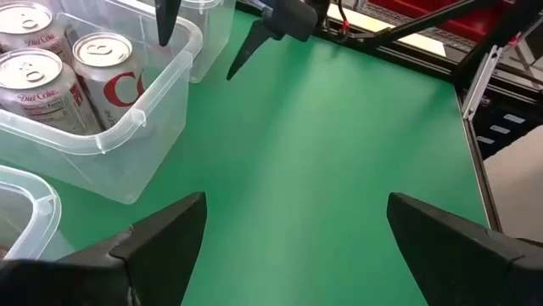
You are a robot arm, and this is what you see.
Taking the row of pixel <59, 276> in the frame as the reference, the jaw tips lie above it.
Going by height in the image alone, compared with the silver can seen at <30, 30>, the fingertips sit lower.
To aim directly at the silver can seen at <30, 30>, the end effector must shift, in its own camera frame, up.
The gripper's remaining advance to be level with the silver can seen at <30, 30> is 193mm.
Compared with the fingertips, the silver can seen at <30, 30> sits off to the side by 247mm to the left.
